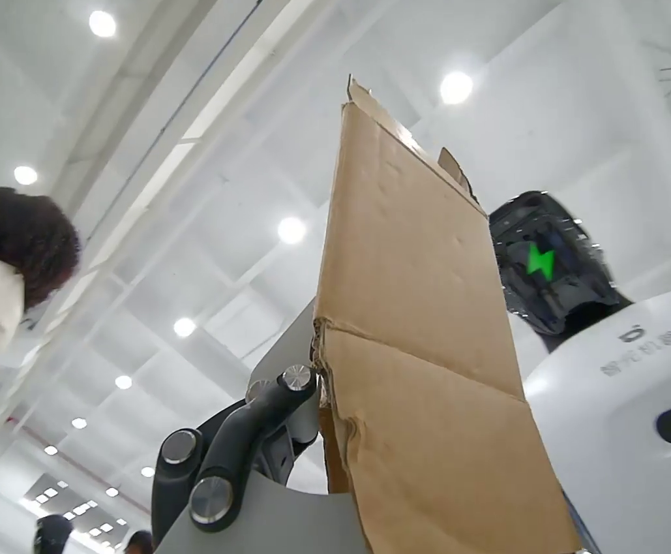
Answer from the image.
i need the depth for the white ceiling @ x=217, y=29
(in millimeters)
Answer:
2642 millimeters.
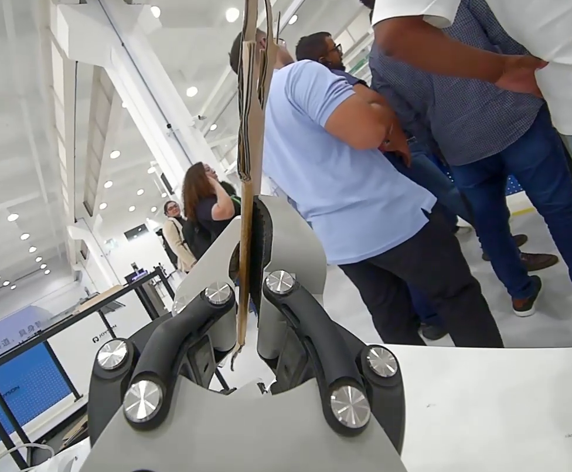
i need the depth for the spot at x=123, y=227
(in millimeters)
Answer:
5649 millimeters.
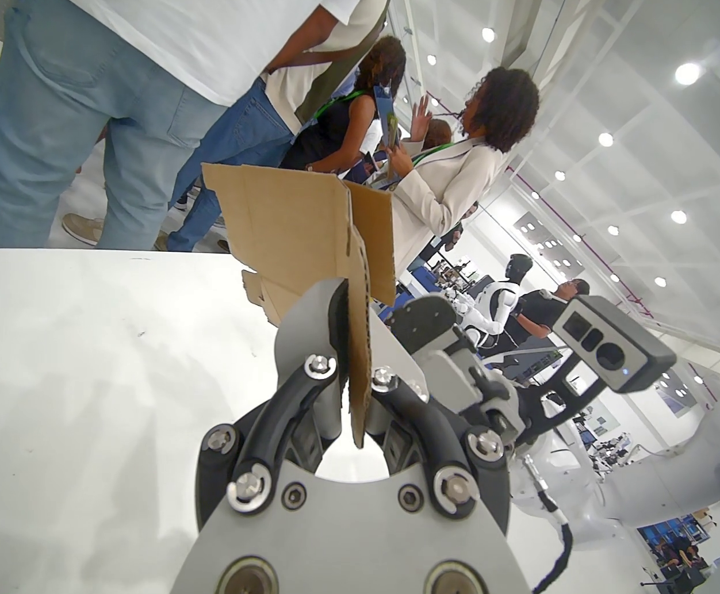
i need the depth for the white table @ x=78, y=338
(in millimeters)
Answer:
263 millimeters.
